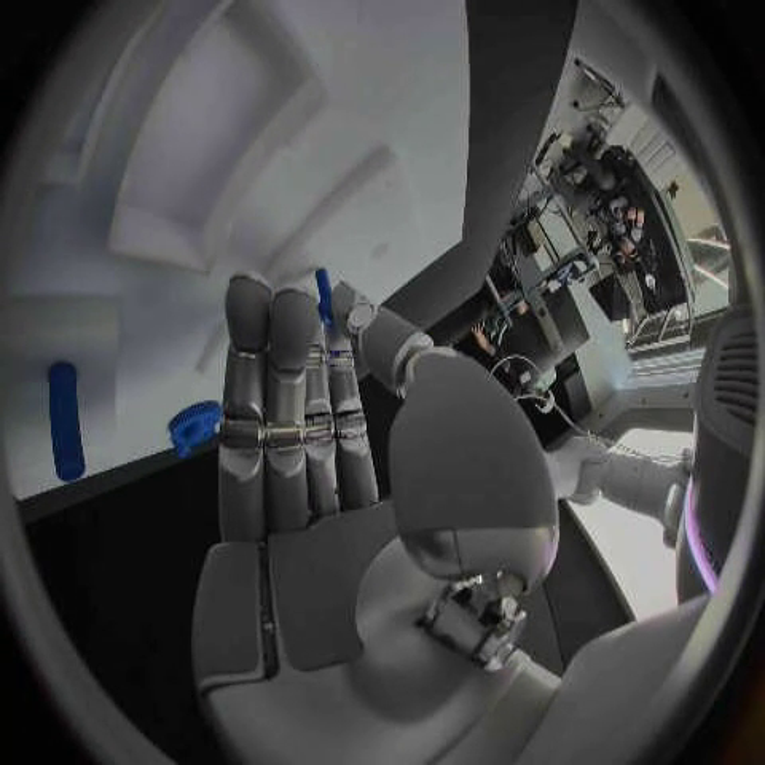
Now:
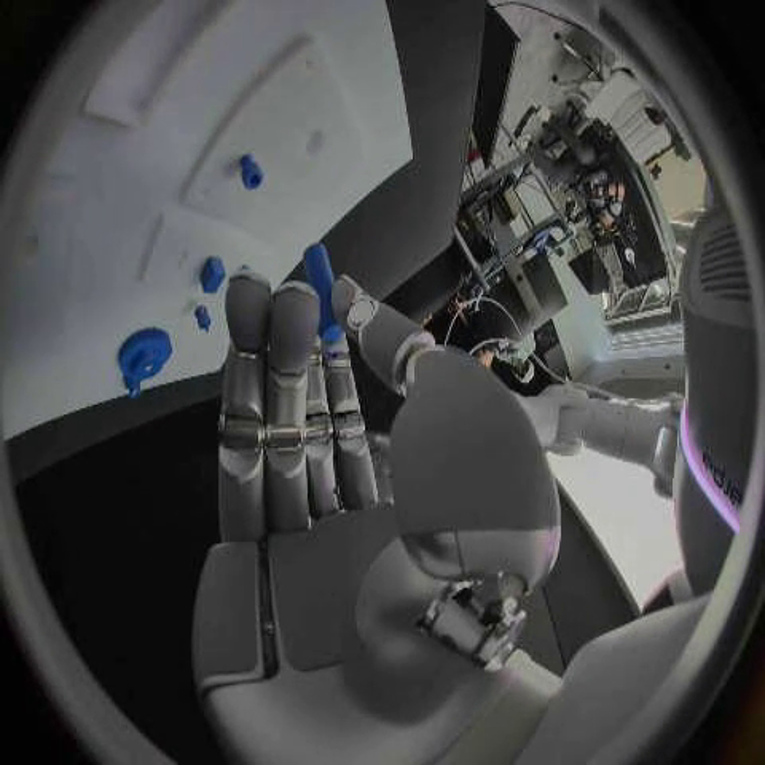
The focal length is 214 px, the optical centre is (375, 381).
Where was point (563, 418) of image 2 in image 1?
[584, 472]
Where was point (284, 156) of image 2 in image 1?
[352, 259]
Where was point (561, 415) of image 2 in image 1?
[582, 469]
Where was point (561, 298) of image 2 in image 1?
[583, 332]
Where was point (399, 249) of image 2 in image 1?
[434, 303]
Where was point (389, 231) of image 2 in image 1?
[429, 294]
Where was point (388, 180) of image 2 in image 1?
[437, 259]
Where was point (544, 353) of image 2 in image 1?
[564, 381]
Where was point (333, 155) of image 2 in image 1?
[396, 251]
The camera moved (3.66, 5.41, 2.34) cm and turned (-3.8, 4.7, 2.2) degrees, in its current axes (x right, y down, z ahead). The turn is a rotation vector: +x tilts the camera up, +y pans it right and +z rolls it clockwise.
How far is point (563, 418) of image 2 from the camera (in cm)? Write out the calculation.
In image 1: (584, 472)
Lens distortion: too large to triangulate
Depth ≈ 32.8 cm
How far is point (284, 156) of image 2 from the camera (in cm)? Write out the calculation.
In image 1: (352, 259)
Lens distortion: too large to triangulate
Depth ≈ 11.9 cm
